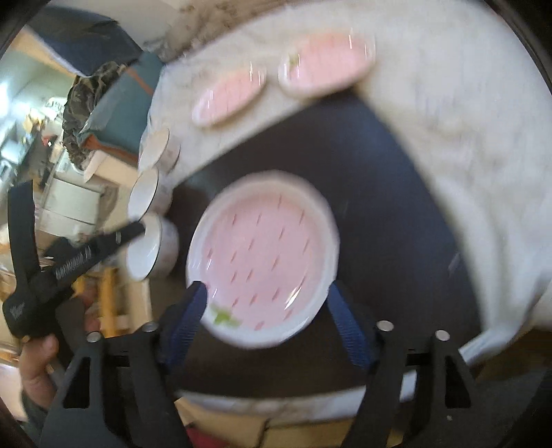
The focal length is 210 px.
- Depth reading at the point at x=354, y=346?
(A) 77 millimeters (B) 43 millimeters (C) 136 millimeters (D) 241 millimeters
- (A)
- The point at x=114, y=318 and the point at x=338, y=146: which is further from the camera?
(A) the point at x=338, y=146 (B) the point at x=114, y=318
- (B)
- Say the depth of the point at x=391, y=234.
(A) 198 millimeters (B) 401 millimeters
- (A)
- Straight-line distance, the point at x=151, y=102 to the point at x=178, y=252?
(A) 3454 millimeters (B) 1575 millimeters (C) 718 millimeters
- (C)
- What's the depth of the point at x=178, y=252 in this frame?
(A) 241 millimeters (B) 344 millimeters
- (B)
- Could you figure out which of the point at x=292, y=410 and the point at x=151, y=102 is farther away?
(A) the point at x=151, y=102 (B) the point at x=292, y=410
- (A)
